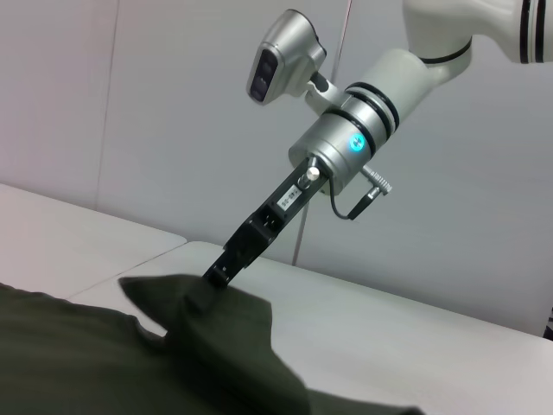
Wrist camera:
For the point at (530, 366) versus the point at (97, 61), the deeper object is the point at (97, 61).
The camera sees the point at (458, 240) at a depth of seventy-seven centimetres.
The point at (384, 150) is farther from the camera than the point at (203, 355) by thirty centimetres.
